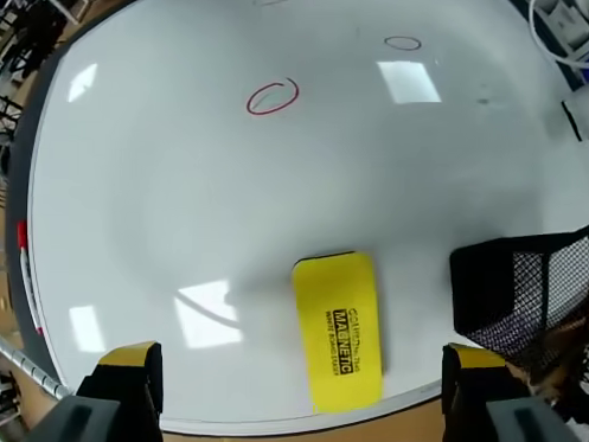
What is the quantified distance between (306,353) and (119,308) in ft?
0.555

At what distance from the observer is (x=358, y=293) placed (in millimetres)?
142

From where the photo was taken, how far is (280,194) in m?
0.176

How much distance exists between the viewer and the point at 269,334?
6.56 inches

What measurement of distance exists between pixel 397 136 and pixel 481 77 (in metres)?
0.154

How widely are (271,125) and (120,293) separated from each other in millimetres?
192

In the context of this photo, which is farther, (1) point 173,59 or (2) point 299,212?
(1) point 173,59

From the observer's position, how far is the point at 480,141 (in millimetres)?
174

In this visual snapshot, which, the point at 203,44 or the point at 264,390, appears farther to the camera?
the point at 203,44

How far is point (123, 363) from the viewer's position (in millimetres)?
64

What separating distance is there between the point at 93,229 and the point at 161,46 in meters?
0.209

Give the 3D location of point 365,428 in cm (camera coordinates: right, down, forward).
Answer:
(6.2, 18.2, 15.8)

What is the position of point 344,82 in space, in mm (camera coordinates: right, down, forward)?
(40, -117, 184)

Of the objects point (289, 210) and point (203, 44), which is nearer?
point (289, 210)

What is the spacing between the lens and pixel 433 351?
0.521 feet

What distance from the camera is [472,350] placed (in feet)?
0.232

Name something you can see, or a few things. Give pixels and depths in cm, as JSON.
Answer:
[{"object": "eraser", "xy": [338, 330], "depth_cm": 13.9}]

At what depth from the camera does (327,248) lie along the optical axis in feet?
0.561
